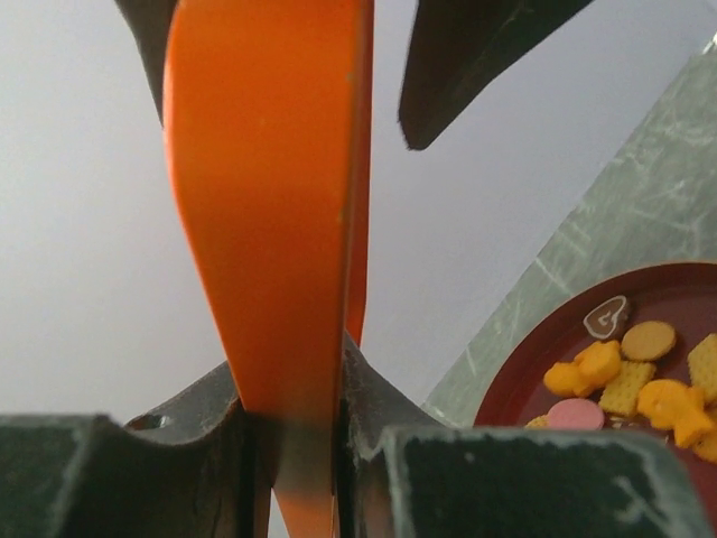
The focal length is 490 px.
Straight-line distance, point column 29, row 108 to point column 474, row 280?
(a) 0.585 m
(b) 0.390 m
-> (a)
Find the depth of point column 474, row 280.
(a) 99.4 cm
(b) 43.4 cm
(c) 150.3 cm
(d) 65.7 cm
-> (d)
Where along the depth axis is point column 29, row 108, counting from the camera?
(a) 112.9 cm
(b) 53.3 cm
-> (b)
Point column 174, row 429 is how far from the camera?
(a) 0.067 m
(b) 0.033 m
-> (a)
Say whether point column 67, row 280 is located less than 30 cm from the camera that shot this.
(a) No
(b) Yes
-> (a)
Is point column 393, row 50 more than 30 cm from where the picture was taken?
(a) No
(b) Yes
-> (b)
